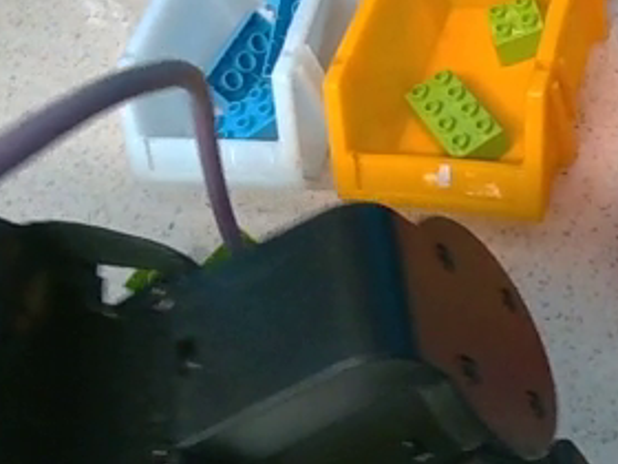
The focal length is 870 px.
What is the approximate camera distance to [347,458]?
6.75 inches

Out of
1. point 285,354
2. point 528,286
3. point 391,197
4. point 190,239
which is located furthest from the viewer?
point 190,239

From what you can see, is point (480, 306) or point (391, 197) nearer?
point (480, 306)

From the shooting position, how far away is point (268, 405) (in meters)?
0.159

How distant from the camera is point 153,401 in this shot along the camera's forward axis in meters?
0.179

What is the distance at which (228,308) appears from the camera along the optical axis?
0.581 feet

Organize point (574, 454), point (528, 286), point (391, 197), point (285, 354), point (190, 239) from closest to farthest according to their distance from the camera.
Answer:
1. point (285, 354)
2. point (574, 454)
3. point (528, 286)
4. point (391, 197)
5. point (190, 239)

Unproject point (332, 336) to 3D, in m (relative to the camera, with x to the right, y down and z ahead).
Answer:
(0.004, 0.019, 0.155)

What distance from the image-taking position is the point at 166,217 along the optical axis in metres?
0.572

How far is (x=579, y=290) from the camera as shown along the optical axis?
1.393 feet

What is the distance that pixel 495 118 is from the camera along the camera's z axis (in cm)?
47.9

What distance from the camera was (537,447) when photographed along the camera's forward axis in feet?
0.562

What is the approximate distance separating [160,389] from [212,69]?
0.425 m

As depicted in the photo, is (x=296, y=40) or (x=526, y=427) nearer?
(x=526, y=427)

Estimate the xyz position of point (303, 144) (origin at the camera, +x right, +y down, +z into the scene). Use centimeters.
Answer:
(-0.2, -4.9, 50.1)

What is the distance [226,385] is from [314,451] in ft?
0.074

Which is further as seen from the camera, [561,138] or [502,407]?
[561,138]

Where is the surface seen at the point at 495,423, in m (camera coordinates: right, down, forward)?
(0.036, 0.037, 0.161)

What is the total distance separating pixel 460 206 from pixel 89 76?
0.354 meters

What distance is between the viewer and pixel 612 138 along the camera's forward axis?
466 millimetres

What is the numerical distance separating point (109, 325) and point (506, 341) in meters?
0.089

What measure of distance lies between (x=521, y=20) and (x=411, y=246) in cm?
37.9
